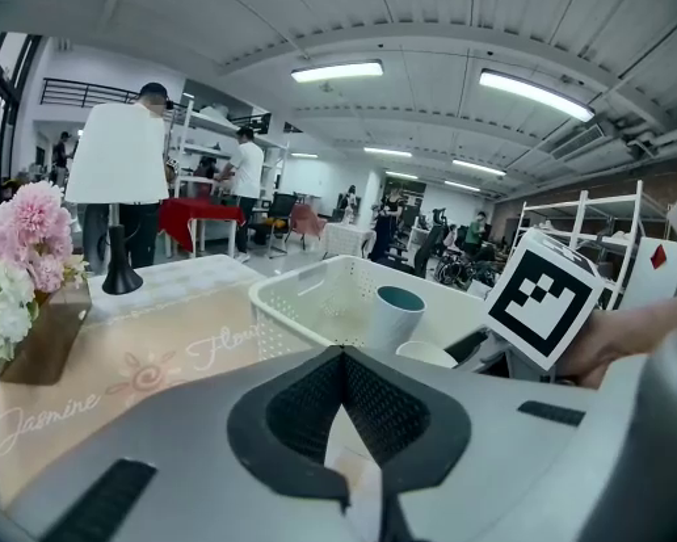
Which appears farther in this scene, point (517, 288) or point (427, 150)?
point (427, 150)

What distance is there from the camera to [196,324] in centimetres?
30.3

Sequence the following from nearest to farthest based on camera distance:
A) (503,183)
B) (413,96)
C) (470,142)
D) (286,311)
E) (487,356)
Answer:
(487,356)
(286,311)
(413,96)
(470,142)
(503,183)

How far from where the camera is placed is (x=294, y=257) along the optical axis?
3.107 m

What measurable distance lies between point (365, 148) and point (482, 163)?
2.815 meters

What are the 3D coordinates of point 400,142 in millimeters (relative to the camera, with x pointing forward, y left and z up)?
(3896, -1449, 2943)

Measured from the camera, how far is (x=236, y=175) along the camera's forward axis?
2.054 meters

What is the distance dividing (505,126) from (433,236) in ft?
8.370

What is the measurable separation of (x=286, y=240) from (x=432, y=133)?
3.528 meters

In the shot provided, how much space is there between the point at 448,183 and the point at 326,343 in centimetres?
538.0

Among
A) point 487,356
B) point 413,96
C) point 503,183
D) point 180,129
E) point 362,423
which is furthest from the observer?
point 503,183

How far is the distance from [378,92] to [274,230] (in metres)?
2.673

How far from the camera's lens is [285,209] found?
9.615 ft

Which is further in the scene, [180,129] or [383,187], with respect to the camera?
[383,187]

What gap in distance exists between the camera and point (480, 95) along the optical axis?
1638mm

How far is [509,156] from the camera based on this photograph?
2843mm

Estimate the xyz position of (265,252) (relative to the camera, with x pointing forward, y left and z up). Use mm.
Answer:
(3003, 1146, 277)

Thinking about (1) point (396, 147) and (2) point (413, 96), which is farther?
(1) point (396, 147)

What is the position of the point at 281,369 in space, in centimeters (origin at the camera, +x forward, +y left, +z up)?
(8.2, 2.5, -4.3)

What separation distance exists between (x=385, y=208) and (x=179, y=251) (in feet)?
10.432

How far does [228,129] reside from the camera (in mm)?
2294

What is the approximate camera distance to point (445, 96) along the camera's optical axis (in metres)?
1.942

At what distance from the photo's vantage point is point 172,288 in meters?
0.372
